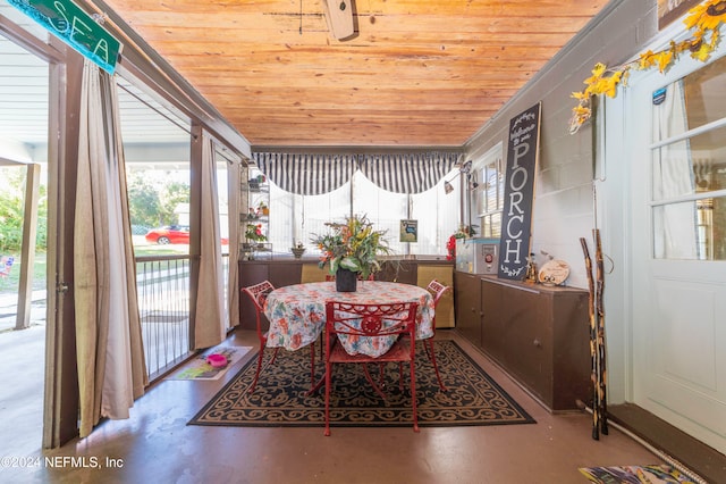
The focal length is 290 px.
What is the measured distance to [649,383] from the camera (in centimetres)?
190

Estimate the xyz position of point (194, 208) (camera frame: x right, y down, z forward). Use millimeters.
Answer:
(-1813, -360, 3139)

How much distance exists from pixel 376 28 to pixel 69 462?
3226mm

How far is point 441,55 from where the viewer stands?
7.75 ft

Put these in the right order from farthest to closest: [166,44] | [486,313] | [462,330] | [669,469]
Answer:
[462,330]
[486,313]
[166,44]
[669,469]

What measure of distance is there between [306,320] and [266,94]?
2.35 meters

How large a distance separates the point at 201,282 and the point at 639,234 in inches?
149

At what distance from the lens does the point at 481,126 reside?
381cm

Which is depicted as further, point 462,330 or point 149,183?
point 149,183

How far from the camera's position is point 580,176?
2.22 metres

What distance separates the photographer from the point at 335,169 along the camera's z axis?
15.0ft

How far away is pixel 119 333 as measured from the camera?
6.12 feet

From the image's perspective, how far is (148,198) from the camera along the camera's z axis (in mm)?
4469

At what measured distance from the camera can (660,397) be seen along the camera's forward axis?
1.83 metres

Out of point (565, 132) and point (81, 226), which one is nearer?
point (81, 226)

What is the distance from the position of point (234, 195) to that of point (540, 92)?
3.70 m

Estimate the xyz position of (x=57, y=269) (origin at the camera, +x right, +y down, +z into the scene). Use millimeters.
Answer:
(-1750, 159, 1669)

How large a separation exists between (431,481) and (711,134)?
93.2 inches

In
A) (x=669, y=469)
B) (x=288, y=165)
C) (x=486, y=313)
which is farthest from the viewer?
(x=288, y=165)

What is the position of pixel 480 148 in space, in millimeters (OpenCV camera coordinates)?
(1602, -1277, 3979)

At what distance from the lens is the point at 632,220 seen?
1987mm

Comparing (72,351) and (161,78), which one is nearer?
(72,351)

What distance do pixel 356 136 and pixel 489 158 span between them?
71.4 inches
